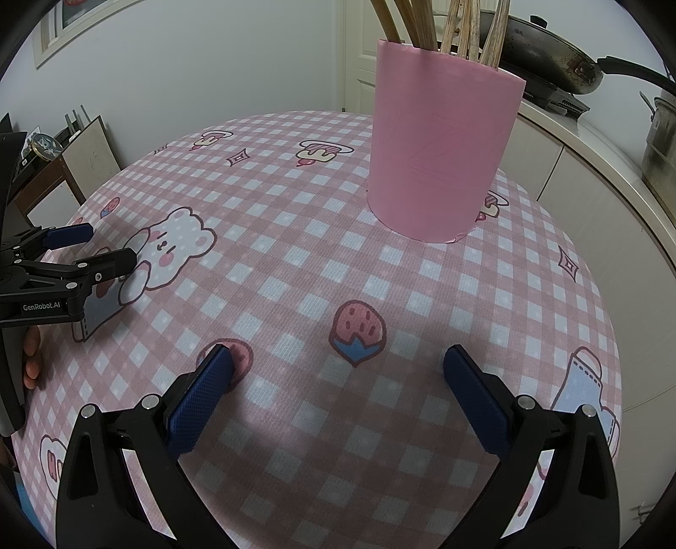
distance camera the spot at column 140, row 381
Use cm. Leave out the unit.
9.9
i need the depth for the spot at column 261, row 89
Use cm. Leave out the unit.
114.1
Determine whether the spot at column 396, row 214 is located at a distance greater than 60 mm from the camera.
yes
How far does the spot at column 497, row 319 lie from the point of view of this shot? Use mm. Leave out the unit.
120
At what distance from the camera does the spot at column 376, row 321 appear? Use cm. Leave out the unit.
12.2
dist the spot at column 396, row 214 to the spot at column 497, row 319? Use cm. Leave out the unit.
8.3
